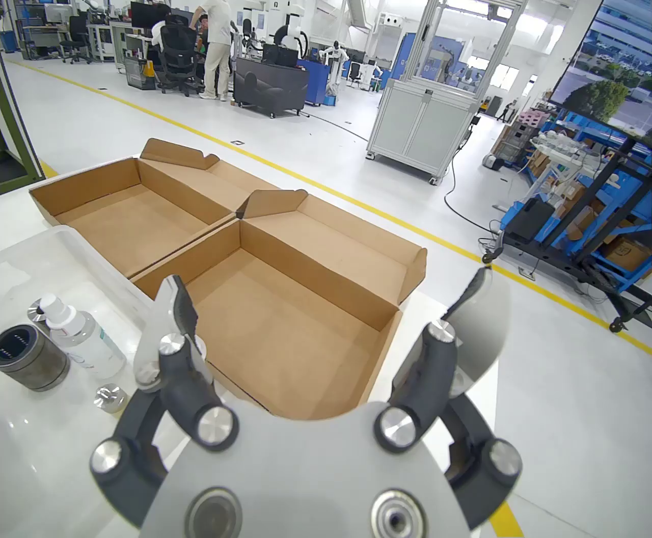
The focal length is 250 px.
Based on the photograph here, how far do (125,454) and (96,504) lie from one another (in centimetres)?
28.7

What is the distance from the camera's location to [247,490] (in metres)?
0.05

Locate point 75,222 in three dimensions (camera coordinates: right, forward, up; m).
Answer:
(-0.483, 0.450, 0.071)

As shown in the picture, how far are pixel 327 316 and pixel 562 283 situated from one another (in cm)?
208.5

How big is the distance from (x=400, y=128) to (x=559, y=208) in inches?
58.50

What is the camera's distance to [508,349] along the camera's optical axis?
1.13 metres

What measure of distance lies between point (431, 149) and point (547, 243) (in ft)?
4.22

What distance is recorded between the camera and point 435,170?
7.786 ft

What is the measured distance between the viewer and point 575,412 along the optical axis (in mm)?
936

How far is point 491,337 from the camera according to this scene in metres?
0.08

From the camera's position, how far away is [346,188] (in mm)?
2052

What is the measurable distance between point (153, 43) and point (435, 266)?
4158mm

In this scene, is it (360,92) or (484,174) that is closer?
(484,174)

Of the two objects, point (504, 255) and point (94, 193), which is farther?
point (504, 255)

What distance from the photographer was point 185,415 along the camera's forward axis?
0.209ft

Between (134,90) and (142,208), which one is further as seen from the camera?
(134,90)

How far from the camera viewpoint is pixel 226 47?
121.56 inches

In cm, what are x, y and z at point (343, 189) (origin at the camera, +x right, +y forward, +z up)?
(18.1, 203.8, 58.4)

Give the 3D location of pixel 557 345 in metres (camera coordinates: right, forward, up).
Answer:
(1.243, 1.195, -0.454)

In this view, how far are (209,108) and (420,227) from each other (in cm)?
296.2

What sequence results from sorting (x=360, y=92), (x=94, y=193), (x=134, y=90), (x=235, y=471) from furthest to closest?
(x=360, y=92) > (x=134, y=90) > (x=94, y=193) > (x=235, y=471)

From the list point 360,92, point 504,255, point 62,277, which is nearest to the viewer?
point 62,277

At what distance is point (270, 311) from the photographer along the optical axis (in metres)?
0.40
